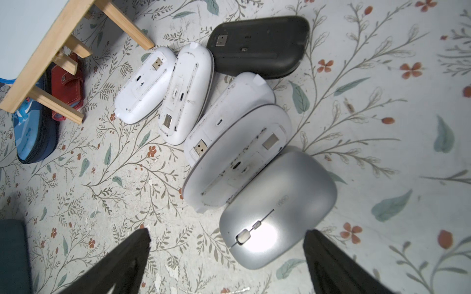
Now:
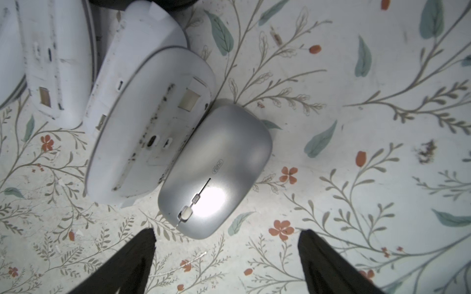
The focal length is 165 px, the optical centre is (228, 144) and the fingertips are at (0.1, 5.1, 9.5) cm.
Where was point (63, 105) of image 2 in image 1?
[177, 128]
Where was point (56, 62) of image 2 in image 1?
[184, 101]
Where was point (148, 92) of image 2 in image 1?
[247, 130]
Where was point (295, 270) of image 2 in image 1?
out of view
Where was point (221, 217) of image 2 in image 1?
[271, 254]
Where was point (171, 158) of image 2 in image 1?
[242, 183]
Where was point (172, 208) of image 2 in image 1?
[232, 228]
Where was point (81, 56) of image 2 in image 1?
[198, 100]
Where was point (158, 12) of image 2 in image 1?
[259, 80]
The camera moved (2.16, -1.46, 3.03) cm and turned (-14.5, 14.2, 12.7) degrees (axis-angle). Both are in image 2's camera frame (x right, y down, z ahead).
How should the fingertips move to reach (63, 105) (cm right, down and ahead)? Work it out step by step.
Match in image 1: (177, 128)
Lens distortion: small
Corrected for the turn = (177, 128) rotated by (14.5, -14.2, -12.7) degrees = (115, 98)
Shift in x = 115 − 63 = 52 px
Pixels from centre = 115 − 228 = -113 px
Depth = (focal length × move right − pixels from centre × move ahead) ÷ shift = (165 × 2.16 − (-113) × 3.03) ÷ 52 = (356.4 − (-342.39)) ÷ 52 = 698.79 ÷ 52 = 13.4 cm
Right of the camera ≈ -13.3 cm
Down from the camera ≈ -3.0 cm
From the fingertips = (right, down, depth) − fingertips = (-13.3, -3.0, 13.4) − (0.1, 5.1, 9.5) = (-13.4, -8.1, 3.9) cm
Between the fingers? no
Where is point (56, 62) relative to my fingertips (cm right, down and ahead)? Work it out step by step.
Match in image 1: (184, 101)
Lens distortion: small
Corrected for the turn = (184, 101) rotated by (14.5, -14.2, -12.7) degrees = (112, 63)
Shift in x = 112 − 56 = 56 px
Pixels from centre = 112 − 228 = -116 px
Depth = (focal length × move right − pixels from centre × move ahead) ÷ shift = (165 × 2.16 − (-116) × 3.03) ÷ 56 = (356.4 − (-351.48)) ÷ 56 = 707.88 ÷ 56 = 12.6 cm
Right of the camera ≈ -13.1 cm
Down from the camera ≈ -5.8 cm
From the fingertips = (right, down, depth) − fingertips = (-13.1, -5.8, 12.6) − (0.1, 5.1, 9.5) = (-13.2, -10.9, 3.1) cm
Between the fingers? no
